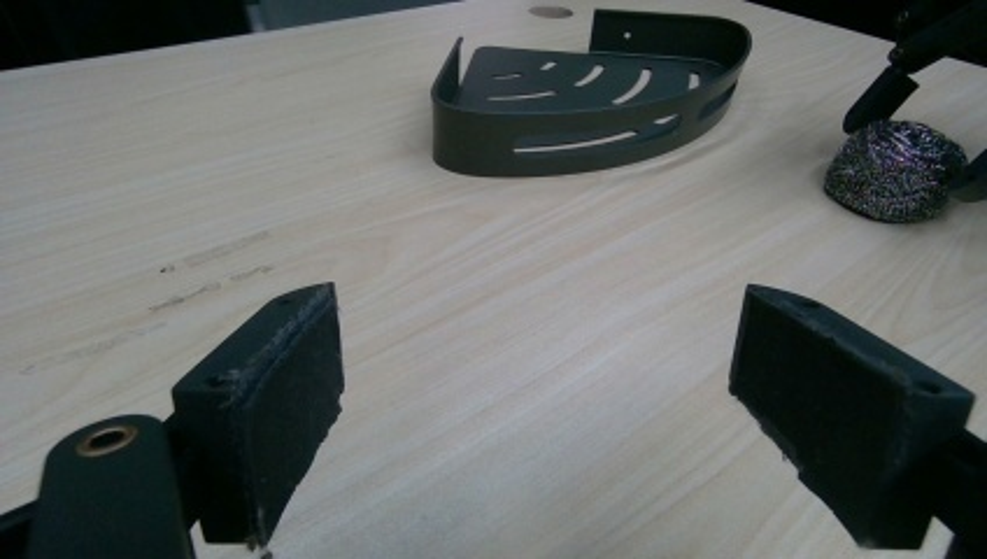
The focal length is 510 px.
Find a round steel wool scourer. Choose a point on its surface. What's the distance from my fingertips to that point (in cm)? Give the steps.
Where the fingertips would meet: at (539, 308), depth ≈ 11.2 cm
Round steel wool scourer: at (895, 164), depth ≈ 26.4 cm
Forward = object depth − fingertip depth = 26.4 − 11.2 = 15.2 cm
Right of the fingertips ≈ 20.3 cm
Down from the fingertips ≈ -6.7 cm
Straight-line distance = √(forward² + right² + down²) = √(15.2² + 20.3² + (-6.7)²) = 26.2 cm
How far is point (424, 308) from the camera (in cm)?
22.2
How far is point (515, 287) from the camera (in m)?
0.233
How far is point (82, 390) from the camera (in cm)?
18.6
